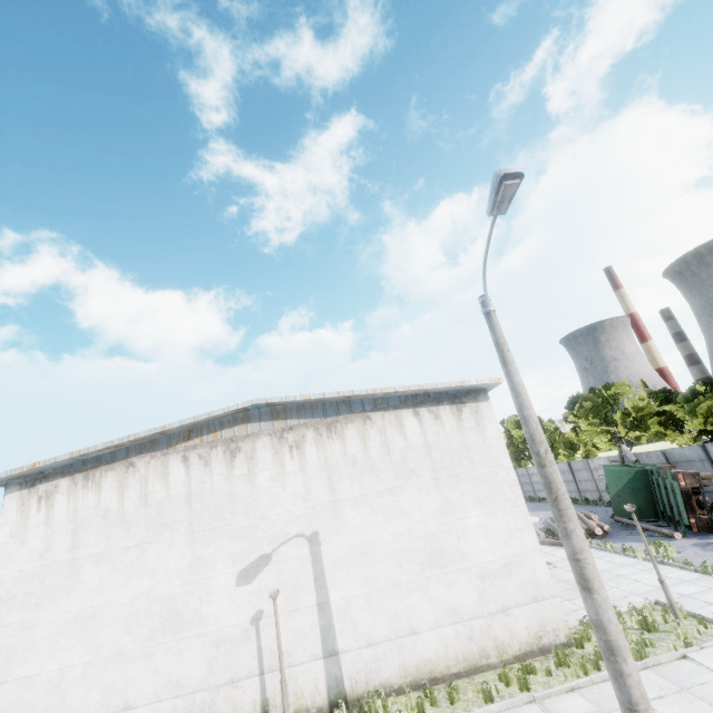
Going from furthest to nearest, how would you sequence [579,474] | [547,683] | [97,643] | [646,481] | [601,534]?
[579,474] → [646,481] → [601,534] → [97,643] → [547,683]

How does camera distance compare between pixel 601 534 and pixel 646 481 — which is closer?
pixel 601 534

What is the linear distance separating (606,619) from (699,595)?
32.8 feet

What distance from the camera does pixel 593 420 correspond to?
31.9m

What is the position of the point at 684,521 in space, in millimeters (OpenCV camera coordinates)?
(16264, 8201, 17672)

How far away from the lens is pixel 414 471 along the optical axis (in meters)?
12.0

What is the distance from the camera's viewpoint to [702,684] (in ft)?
25.9

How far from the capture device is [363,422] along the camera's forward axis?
12516 mm

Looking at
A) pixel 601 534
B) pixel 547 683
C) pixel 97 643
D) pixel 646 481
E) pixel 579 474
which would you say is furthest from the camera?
pixel 579 474

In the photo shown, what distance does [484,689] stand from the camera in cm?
896

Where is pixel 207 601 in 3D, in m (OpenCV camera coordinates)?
(-4.39, 7.22, 10.52)

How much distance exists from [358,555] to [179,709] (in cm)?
605

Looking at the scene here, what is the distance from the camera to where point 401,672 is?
33.0 feet

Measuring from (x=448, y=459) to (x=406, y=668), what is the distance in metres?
5.98

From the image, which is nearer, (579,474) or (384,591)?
(384,591)

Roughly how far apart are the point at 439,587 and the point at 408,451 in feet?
13.4

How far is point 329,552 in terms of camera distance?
11070mm

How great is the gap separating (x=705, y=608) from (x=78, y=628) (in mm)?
18655

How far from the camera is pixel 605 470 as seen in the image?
2392cm

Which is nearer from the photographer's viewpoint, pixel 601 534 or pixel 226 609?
pixel 226 609

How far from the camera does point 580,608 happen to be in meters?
12.7

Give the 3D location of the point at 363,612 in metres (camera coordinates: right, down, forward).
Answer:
(0.21, 7.56, 10.55)

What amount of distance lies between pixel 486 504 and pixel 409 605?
3.87 meters
